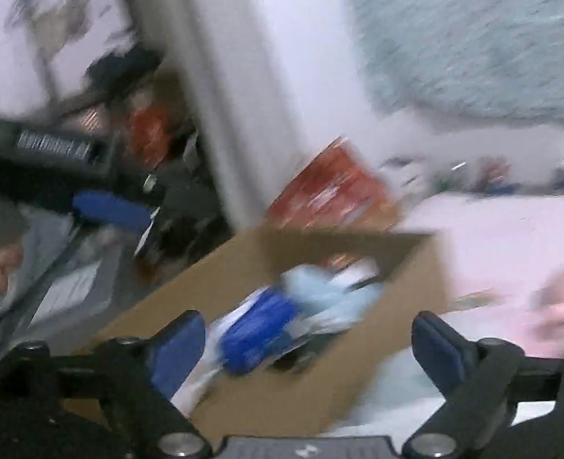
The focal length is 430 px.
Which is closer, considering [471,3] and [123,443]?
[123,443]

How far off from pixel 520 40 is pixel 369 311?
4.719 ft

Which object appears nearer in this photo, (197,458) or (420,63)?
(197,458)

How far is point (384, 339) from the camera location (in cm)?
38.4

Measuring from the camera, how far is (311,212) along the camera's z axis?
1.63 meters

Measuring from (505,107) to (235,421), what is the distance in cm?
156.6

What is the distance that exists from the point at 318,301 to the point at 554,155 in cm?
142.9

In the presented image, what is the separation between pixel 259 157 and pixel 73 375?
1.61 meters

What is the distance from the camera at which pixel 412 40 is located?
153.7cm

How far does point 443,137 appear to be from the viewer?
5.433 ft

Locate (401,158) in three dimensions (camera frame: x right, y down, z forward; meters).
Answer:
(0.524, -0.317, 1.812)

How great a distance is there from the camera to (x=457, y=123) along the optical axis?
1591 mm

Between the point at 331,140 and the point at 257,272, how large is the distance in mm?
1364

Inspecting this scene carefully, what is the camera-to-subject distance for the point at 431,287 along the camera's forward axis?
0.44 m

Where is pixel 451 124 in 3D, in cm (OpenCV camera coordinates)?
(69.0, -43.4, 160.8)

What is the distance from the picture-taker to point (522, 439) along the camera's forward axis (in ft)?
0.17

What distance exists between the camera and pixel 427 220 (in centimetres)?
79.2

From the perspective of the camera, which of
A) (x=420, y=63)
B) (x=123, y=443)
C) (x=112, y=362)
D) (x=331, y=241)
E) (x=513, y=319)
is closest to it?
(x=123, y=443)

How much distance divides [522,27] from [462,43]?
0.26 metres

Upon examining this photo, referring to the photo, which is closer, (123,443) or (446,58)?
(123,443)

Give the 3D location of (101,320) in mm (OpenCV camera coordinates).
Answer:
(-570, 282, 1231)

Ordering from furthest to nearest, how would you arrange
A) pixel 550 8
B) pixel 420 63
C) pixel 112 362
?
1. pixel 420 63
2. pixel 550 8
3. pixel 112 362

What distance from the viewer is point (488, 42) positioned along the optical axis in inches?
53.74
